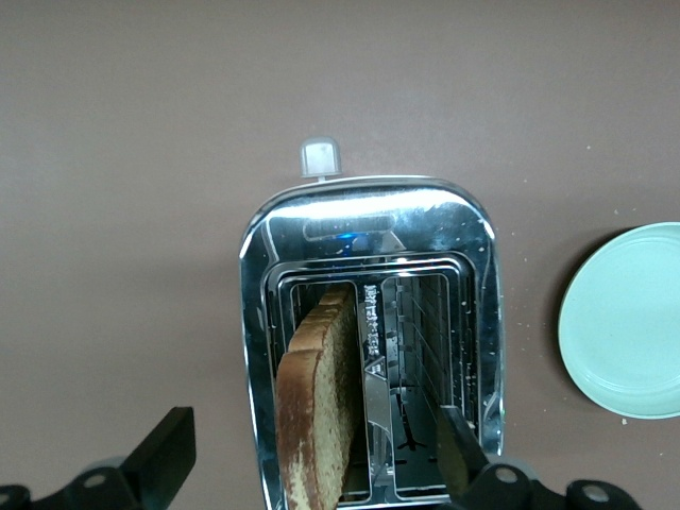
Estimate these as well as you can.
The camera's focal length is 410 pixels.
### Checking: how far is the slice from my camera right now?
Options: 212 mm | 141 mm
212 mm

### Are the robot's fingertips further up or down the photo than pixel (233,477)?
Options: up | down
up

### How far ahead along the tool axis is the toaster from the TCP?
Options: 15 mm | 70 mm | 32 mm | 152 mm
70 mm

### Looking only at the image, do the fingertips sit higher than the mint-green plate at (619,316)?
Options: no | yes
no

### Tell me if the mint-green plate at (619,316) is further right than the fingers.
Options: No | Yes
Yes

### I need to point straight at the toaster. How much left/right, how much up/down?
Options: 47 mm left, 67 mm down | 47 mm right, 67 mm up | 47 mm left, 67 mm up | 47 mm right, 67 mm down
47 mm right, 67 mm up

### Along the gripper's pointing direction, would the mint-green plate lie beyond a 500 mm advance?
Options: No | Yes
No

